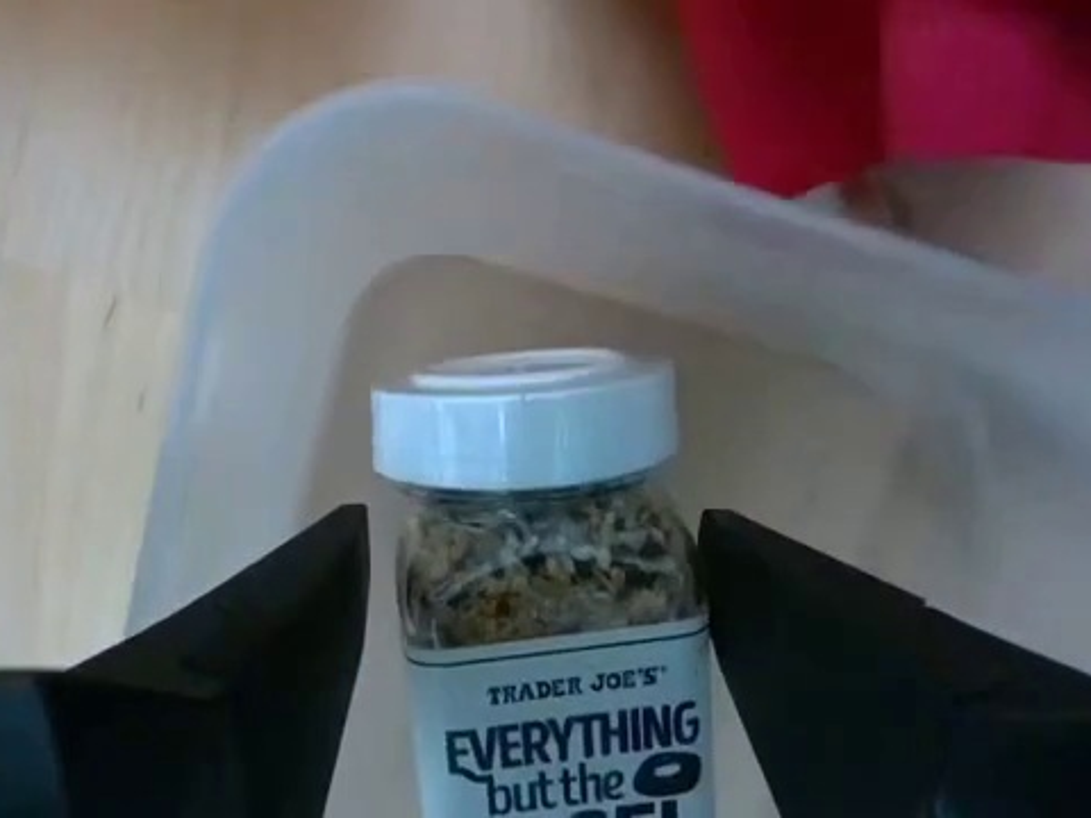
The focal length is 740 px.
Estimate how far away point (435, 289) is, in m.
0.128
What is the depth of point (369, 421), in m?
0.132
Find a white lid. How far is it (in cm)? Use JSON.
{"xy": [523, 414], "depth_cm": 8.6}
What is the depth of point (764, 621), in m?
0.086
